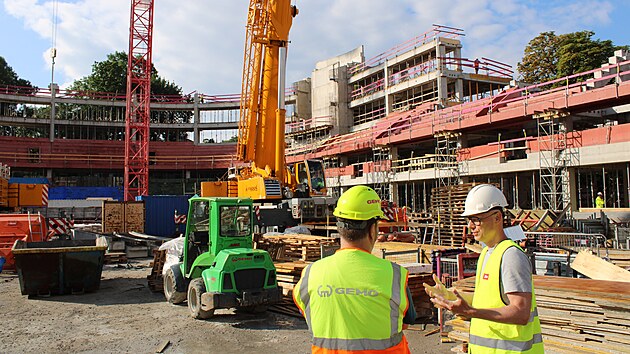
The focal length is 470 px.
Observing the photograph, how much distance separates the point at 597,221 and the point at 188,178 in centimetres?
4094

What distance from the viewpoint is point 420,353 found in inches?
258

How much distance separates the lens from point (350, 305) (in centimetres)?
232

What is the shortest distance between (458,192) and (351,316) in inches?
614

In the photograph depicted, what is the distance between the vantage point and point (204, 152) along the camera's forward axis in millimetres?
51781

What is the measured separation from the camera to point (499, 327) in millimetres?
2770

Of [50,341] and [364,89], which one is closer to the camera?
[50,341]

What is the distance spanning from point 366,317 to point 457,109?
27.0 m

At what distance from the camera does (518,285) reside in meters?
2.63

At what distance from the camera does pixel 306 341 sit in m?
7.28

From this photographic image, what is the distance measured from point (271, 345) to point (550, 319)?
155 inches

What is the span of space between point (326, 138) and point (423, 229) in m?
23.3

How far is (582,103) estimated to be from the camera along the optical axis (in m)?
20.0

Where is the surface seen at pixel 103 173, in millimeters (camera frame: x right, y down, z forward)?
(-22223, -368, 49625)

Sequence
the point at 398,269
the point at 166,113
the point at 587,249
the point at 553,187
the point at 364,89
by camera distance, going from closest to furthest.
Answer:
the point at 398,269, the point at 587,249, the point at 553,187, the point at 364,89, the point at 166,113

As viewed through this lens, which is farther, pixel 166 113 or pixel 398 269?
pixel 166 113

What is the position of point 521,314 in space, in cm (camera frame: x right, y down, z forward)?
(113, 75, 257)

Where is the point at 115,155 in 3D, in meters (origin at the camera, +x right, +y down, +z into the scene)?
(-20.66, -2.23, 48.91)

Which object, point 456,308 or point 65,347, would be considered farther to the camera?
point 65,347

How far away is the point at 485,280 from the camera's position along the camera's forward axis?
2.84 metres

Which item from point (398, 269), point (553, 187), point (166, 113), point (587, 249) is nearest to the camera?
point (398, 269)

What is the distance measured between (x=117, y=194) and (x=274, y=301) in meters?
42.4

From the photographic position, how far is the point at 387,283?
2330 millimetres
